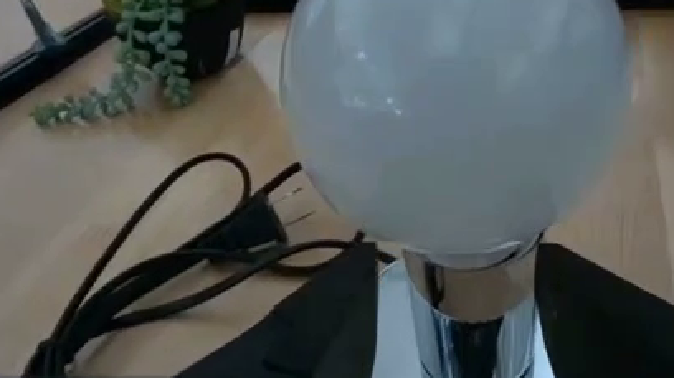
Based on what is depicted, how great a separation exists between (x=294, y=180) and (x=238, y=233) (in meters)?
0.051

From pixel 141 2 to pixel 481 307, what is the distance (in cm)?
36.3

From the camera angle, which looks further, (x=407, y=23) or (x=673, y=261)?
(x=673, y=261)

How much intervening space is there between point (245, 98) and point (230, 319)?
0.201 m

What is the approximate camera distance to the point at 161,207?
12.46 inches

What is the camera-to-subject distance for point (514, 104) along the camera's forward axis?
0.070 m

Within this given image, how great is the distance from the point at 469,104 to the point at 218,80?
0.386 meters

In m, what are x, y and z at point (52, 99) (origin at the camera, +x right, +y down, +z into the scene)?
(-0.227, -0.072, 0.458)

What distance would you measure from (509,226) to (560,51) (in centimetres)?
2.7

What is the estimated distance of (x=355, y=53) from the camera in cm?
7.4

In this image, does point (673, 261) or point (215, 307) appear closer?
point (673, 261)

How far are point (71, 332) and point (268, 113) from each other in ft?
0.623

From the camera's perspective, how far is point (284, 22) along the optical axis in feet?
1.650

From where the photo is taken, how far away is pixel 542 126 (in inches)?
2.81

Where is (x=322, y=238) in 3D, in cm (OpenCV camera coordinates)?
(-0.6, 2.4, 27.0)

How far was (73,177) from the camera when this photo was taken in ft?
1.183

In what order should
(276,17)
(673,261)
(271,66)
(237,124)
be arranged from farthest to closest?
(276,17)
(271,66)
(237,124)
(673,261)

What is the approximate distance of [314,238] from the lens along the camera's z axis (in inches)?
10.67

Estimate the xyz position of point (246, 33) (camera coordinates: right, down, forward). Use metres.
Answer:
(-0.081, -0.142, 0.497)

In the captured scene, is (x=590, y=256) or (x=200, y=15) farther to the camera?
(x=200, y=15)

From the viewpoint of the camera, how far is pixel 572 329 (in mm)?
79

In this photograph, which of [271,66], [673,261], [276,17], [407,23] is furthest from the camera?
[276,17]

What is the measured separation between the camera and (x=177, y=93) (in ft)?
1.304
